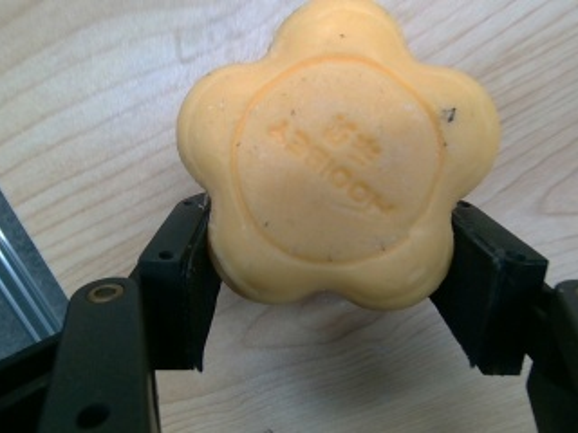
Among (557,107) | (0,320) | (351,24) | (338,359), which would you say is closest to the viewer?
(351,24)

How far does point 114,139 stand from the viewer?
0.12 m

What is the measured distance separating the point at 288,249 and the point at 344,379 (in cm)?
8.4

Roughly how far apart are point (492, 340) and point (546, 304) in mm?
11

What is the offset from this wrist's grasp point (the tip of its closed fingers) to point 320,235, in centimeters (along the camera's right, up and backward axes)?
(-0.3, -0.1, 5.0)

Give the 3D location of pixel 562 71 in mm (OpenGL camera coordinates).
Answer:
(73, 39, -105)

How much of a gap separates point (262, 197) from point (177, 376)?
0.10m

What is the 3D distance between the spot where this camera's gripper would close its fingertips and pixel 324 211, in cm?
5.1

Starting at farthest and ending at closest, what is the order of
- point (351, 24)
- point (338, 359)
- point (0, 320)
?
point (0, 320), point (338, 359), point (351, 24)

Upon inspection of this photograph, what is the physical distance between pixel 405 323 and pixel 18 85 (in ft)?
0.45

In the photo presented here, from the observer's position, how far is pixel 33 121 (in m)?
0.12

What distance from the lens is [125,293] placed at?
67 mm

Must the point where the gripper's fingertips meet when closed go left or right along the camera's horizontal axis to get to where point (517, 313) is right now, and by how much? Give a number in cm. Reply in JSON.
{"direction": "right", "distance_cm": 3.3}

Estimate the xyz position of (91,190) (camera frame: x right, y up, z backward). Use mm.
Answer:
(-61, 8, -120)

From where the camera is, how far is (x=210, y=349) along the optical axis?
130mm

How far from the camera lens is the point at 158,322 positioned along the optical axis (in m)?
0.07

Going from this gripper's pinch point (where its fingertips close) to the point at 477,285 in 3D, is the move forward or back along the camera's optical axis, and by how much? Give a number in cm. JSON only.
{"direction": "back", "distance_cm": 3.9}

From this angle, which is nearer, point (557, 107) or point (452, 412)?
point (557, 107)

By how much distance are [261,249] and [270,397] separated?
90 mm

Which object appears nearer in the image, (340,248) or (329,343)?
(340,248)

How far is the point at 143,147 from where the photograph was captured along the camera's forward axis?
0.380 ft

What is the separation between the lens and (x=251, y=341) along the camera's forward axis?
128mm

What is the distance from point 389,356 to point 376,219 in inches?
3.18

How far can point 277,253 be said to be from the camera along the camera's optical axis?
0.206 feet

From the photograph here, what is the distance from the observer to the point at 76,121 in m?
0.12

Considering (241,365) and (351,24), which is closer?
(351,24)

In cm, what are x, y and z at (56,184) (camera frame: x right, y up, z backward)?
(-7.2, 1.0, -12.0)
